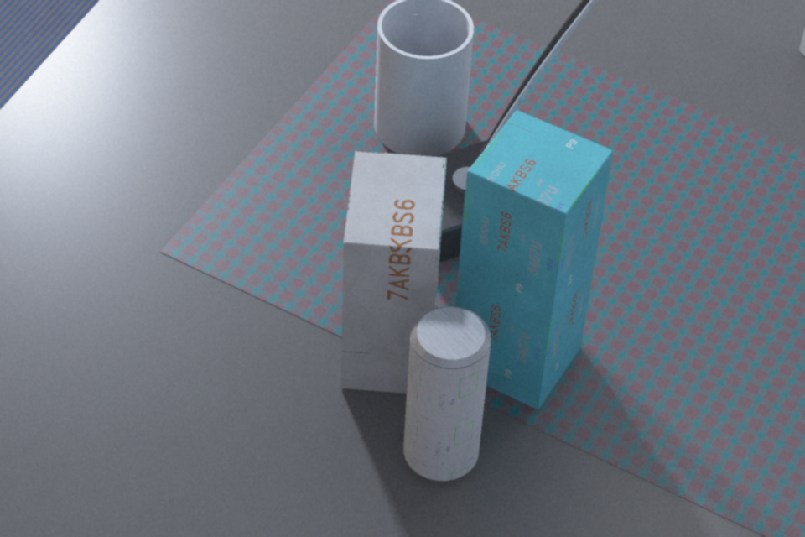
the can vs the mug nearer ... can
the box at pixel [532, 250] depth estimate (m) ... 1.3
